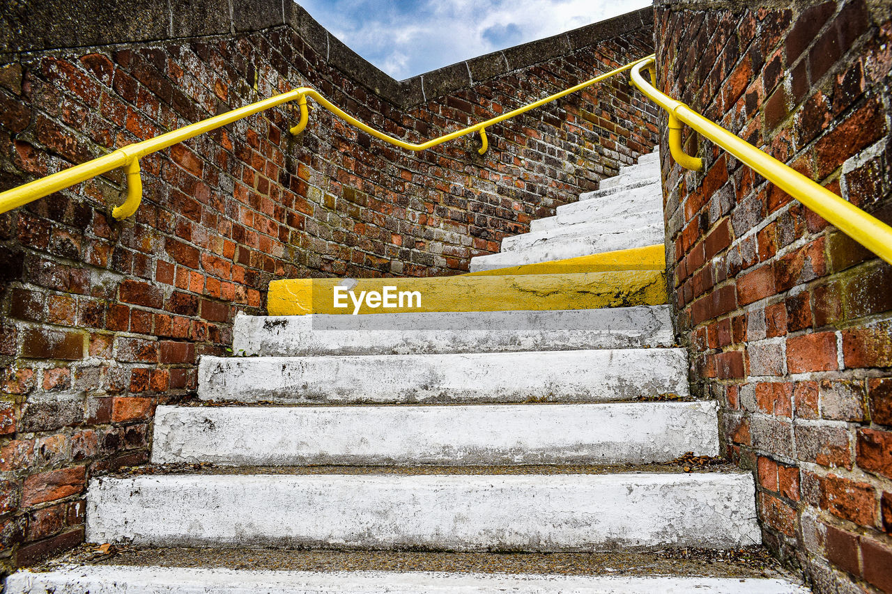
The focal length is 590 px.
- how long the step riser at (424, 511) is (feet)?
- About 4.8 feet
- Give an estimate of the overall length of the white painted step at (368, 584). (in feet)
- About 5.1 feet
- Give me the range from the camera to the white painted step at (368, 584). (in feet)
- About 3.7 feet
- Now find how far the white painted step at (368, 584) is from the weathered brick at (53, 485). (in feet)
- About 2.5 feet
